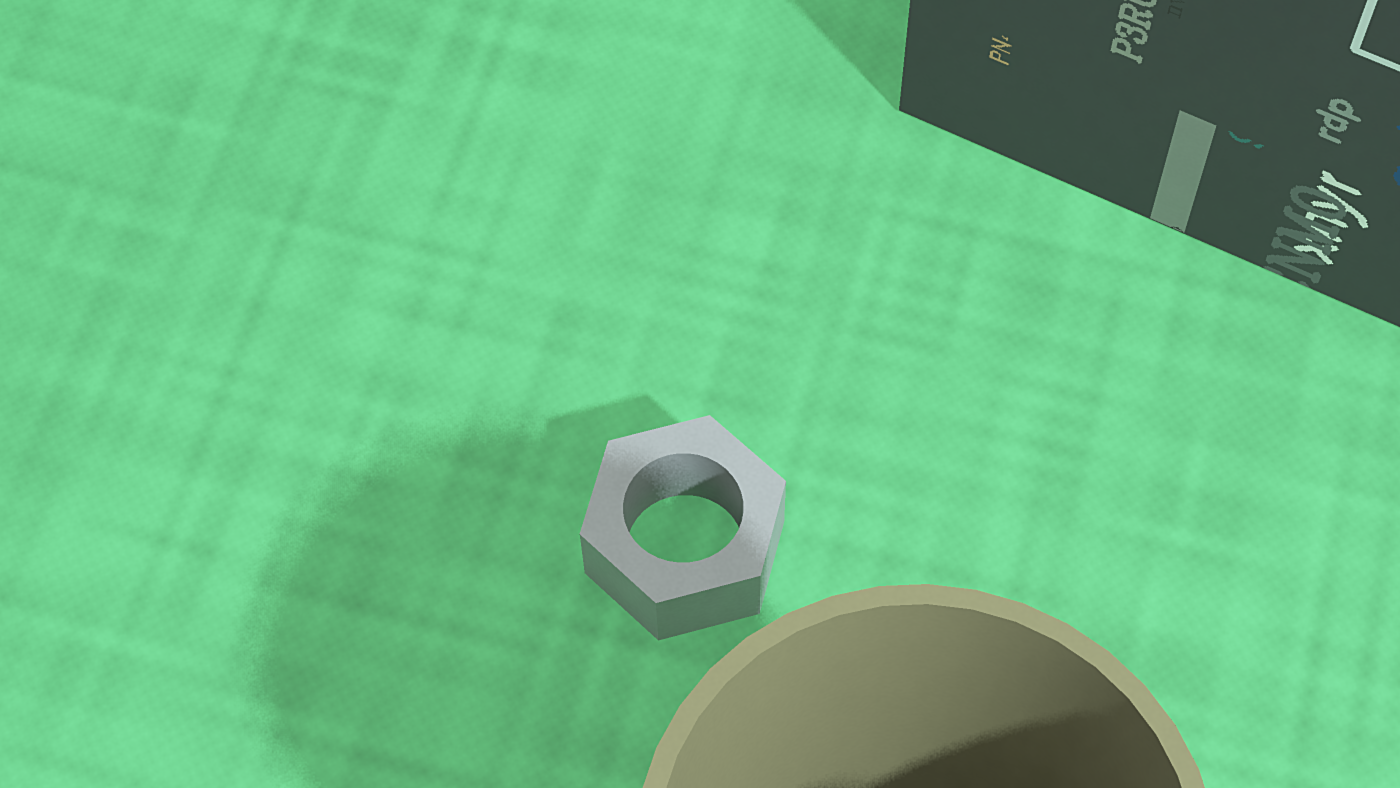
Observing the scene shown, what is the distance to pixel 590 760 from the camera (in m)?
0.43

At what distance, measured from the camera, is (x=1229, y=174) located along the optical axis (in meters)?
0.46

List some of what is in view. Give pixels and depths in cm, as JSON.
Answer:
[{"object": "nut", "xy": [677, 472], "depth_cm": 44.9}]

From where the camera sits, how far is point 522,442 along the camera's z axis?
463 millimetres

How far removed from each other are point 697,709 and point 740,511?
0.11 metres

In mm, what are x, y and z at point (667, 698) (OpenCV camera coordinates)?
(-6, 53, 439)

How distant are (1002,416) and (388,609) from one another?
0.383ft

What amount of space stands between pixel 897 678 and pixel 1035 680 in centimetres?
2.1

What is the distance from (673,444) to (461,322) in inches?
2.19

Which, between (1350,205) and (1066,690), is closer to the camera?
(1066,690)

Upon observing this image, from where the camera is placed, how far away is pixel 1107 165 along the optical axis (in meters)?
0.47

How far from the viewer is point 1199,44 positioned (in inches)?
17.02

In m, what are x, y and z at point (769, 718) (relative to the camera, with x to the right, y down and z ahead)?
(0.010, 0.046, 0.360)

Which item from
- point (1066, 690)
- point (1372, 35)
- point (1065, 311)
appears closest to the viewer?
point (1066, 690)

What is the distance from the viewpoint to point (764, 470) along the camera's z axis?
440 millimetres

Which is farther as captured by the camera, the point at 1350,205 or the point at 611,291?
the point at 611,291

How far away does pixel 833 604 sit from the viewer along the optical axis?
34.7cm

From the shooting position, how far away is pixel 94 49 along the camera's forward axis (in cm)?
50.5
